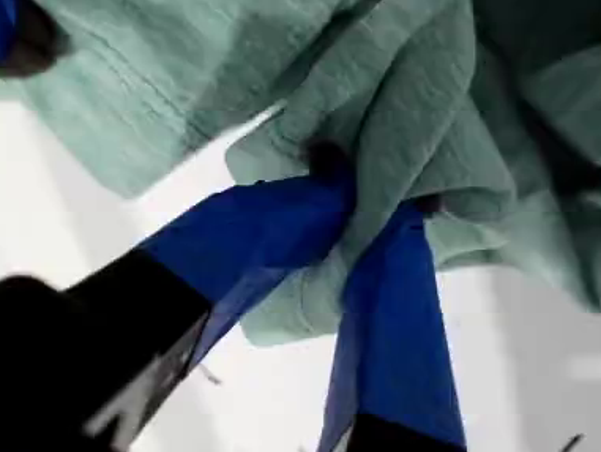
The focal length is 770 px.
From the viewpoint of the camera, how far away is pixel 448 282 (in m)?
0.253

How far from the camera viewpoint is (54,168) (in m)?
0.326

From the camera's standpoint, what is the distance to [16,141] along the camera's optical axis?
331mm

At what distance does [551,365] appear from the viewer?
248 mm

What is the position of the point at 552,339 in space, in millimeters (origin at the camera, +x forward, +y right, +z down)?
(244, 81, 36)

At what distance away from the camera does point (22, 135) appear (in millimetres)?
327

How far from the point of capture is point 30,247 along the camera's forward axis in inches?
14.08

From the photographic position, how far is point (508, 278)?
24.1 centimetres

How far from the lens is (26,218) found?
1.147ft

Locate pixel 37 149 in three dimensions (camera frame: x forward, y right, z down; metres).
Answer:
(0.326, -0.106, -0.031)

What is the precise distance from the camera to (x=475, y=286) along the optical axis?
249 mm
